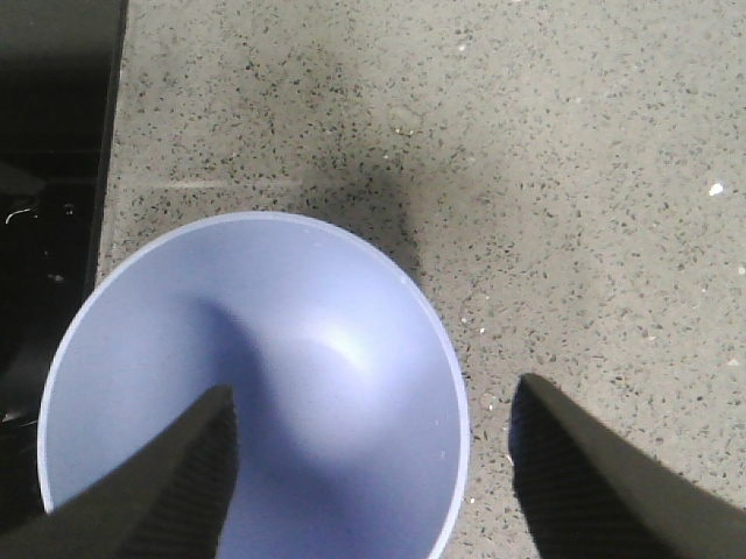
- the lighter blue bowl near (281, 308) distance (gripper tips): 5.7 inches
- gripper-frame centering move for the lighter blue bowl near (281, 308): 1.6 inches left and 1.4 inches down
